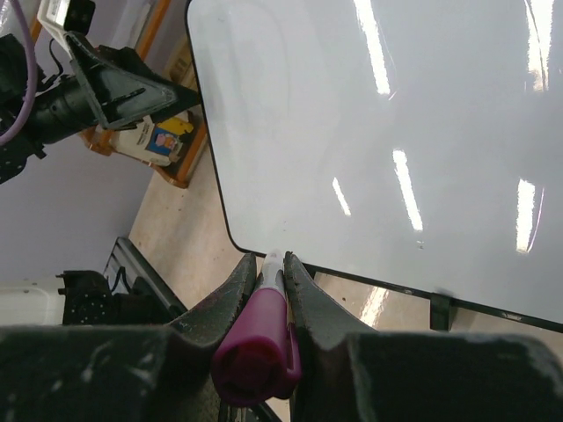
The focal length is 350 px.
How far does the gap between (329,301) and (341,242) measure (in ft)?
0.71

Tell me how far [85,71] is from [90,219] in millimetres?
529

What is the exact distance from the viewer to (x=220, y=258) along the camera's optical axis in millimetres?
513

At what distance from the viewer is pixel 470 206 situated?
8.82 inches

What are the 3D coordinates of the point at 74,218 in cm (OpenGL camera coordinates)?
(-47.4, -1.1, -78.2)

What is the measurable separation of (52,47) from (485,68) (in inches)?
26.56

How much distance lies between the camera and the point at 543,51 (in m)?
0.18

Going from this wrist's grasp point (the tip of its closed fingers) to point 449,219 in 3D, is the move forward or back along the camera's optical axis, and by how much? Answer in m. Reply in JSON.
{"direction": "forward", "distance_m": 0.086}

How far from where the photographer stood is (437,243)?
0.24 m

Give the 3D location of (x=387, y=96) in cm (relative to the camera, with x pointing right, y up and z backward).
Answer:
(7.6, 8.4, -24.6)

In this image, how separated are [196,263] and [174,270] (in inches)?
2.86

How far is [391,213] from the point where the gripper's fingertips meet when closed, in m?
0.15

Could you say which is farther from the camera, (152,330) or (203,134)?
(203,134)

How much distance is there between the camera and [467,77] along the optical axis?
0.21m

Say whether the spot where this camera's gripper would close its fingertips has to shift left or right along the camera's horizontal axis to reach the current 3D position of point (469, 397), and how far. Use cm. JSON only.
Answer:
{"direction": "right", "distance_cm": 2.0}

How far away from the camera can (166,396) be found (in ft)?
0.12

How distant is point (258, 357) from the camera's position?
0.06m

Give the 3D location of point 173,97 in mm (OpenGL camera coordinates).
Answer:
(-114, 124, -364)

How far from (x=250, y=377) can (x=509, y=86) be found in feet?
0.71

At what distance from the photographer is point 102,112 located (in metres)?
0.37

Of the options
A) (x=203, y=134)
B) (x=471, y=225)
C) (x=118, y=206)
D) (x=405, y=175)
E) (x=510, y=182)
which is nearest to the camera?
(x=510, y=182)

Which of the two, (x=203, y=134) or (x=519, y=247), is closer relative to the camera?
(x=519, y=247)

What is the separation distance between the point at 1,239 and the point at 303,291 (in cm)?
85.1

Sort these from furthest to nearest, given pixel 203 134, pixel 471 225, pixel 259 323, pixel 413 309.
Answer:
pixel 203 134 > pixel 413 309 > pixel 471 225 > pixel 259 323

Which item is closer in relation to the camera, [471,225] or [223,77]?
[471,225]

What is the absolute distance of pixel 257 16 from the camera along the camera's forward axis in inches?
12.45

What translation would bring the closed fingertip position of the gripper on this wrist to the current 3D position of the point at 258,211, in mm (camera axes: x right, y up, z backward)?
(-22, 23, -239)
